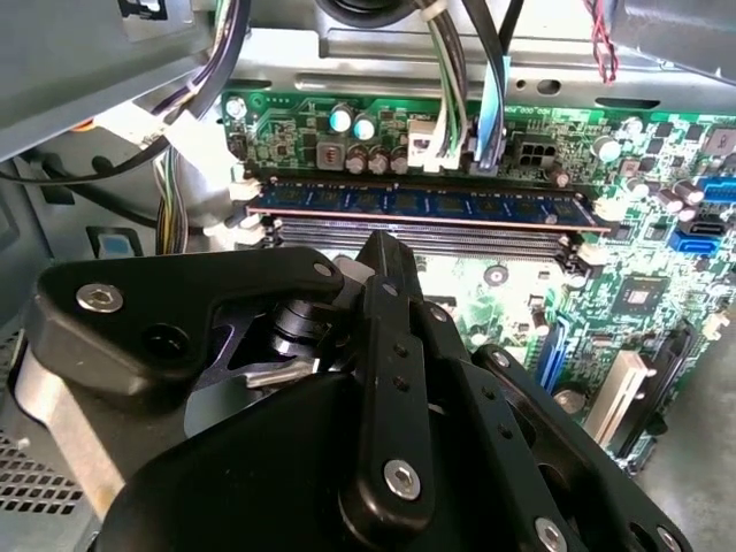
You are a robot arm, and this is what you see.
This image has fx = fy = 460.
Guess how far pixel (562, 362) is from the lens. Use a full sentence.
Pixel (562, 362) sits 0.238 m from the camera.
Say which is more distant from the camera: pixel (96, 334) or pixel (366, 20). Use a full sentence.
Ranking pixel (96, 334) and pixel (366, 20) by depth, the farther comes out as pixel (366, 20).
ok so the motherboard @ (645, 263) and the ram @ (419, 207), which one is further away from the camera in this shot
Use a full sentence.
Ranking the motherboard @ (645, 263) and the ram @ (419, 207) by depth, the farther comes out as the motherboard.
For this image, determine the depth of pixel (526, 297). Use a full sentence.
Relative to the camera, pixel (526, 297) sits at a depth of 0.228 m.
I need the actual distance from the motherboard @ (645, 263) to pixel (96, 334), not the on-screen one. Use a full sentence.
The distance of the motherboard @ (645, 263) from pixel (96, 334) is about 0.228 m.
For pixel (350, 345) and pixel (567, 533), whose distance to the camera is larger? Use a full sentence.
Of pixel (350, 345) and pixel (567, 533), the camera is farther from pixel (350, 345).
